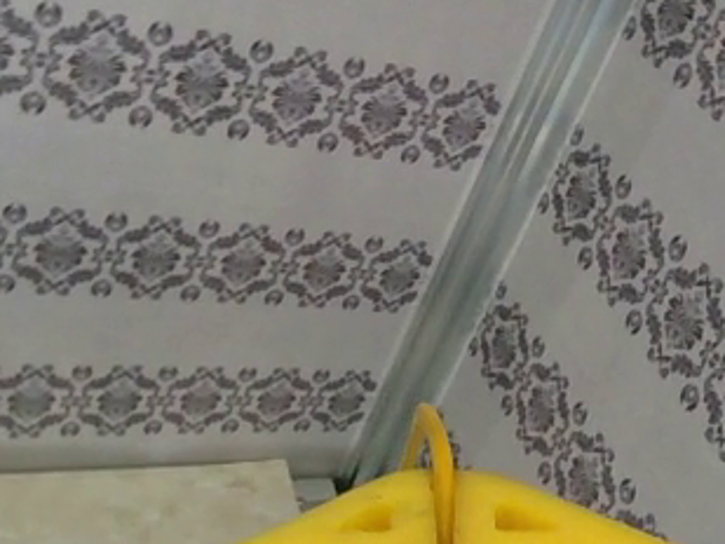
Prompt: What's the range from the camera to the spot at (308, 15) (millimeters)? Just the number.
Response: 538

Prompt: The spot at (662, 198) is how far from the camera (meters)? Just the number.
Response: 0.519

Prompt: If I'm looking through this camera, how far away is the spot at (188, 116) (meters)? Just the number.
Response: 0.562

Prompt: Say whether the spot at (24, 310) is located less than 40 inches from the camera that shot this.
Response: Yes.

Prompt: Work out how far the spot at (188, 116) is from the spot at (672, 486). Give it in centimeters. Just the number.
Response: 35.1

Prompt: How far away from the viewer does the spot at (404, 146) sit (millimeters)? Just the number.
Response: 619

